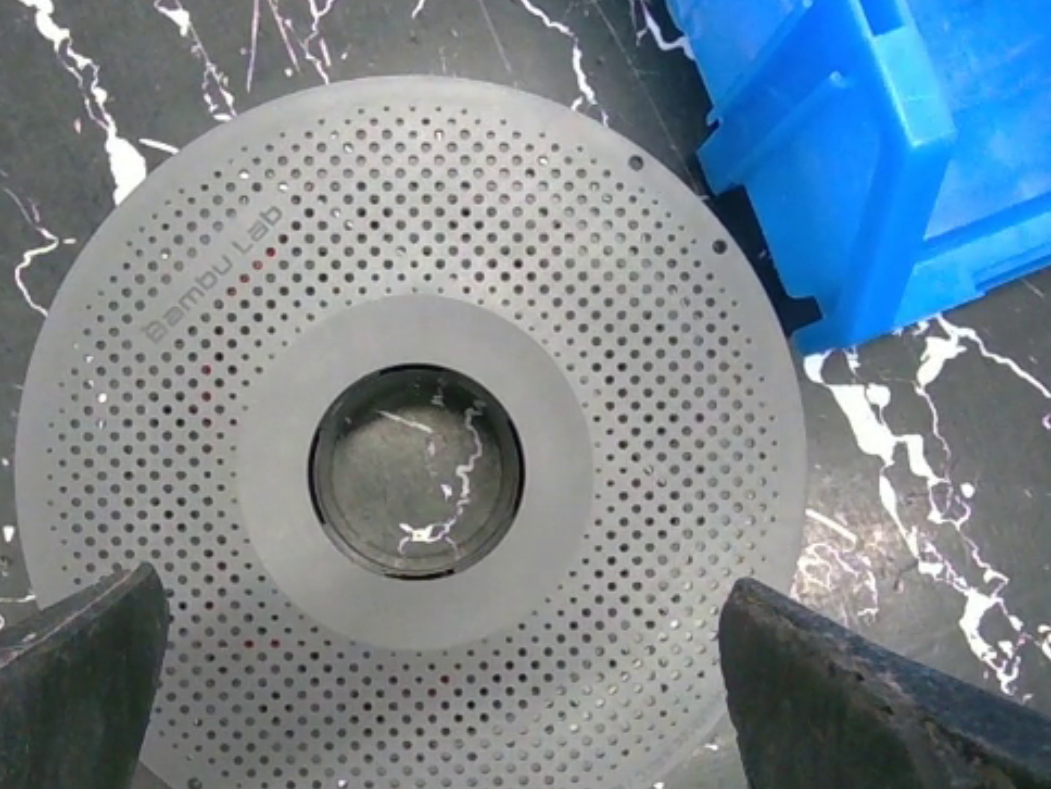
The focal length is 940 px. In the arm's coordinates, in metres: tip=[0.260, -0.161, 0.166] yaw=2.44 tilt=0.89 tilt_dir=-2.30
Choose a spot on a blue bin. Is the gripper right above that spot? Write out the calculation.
Blue bin: at (1032, 142)
Spot straight below the gripper: (420, 538)
Offset right in the picture ~ 0.198 m
Offset up in the picture ~ 0.130 m
Picture right, in the arm's axes = (cos(yaw), sin(yaw)) = (cos(2.44), sin(2.44)) = (-0.764, 0.645)
Picture up, in the arm's axes = (-sin(yaw), cos(yaw)) = (-0.645, -0.764)
Move = offset right * picture right + offset up * picture up = 0.198 * (-0.764, 0.645) + 0.130 * (-0.645, -0.764) = (-0.235, 0.028) m
Goal = tip + move = (0.260, -0.161) + (-0.235, 0.028) = (0.025, -0.133) m
Distance to move = sqrt((-0.235)**2 + 0.028**2) = 0.237 m
Lined up (within 0.02 m)? 0.237 >= 0.02, so no
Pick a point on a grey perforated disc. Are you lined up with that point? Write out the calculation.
Grey perforated disc: at (411, 220)
Spot straight below the gripper: (420, 538)
Offset right in the picture ~ -0.004 m
Offset up in the picture ~ 0.083 m
Picture right, in the arm's axes = (cos(yaw), sin(yaw)) = (cos(2.44), sin(2.44)) = (-0.764, 0.645)
Picture up, in the arm's axes = (-sin(yaw), cos(yaw)) = (-0.645, -0.764)
Move = offset right * picture right + offset up * picture up = -0.004 * (-0.764, 0.645) + 0.083 * (-0.645, -0.764) = (-0.050, -0.066) m
Goal = tip + move = (0.260, -0.161) + (-0.050, -0.066) = (0.210, -0.227) m
Distance to move = sqrt((-0.050)**2 + (-0.066)**2) = 0.083 m
Lined up (within 0.02 m)? 0.083 >= 0.02, so no
